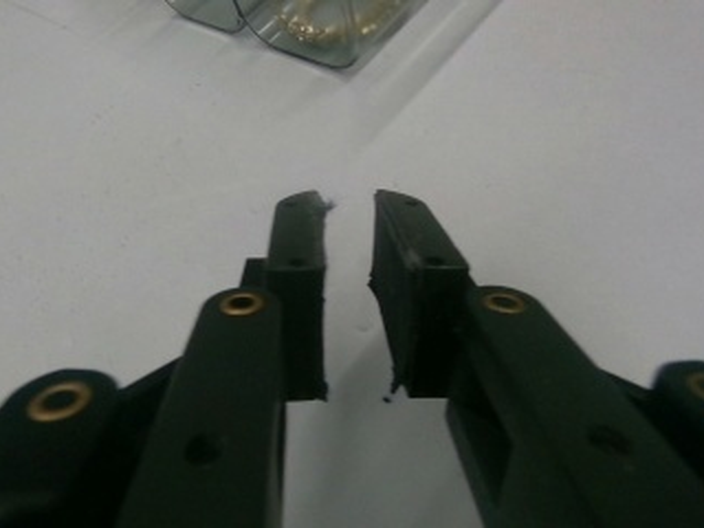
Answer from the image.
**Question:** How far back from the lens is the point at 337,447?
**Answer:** 11 cm

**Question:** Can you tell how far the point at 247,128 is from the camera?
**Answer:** 17 cm

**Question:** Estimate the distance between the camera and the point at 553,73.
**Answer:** 16 cm

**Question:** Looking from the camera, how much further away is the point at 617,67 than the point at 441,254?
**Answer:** 7 cm

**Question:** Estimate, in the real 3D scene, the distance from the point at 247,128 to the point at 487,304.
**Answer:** 13 cm

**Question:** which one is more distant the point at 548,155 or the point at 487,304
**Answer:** The point at 548,155

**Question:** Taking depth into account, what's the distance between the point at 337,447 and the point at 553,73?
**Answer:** 13 cm

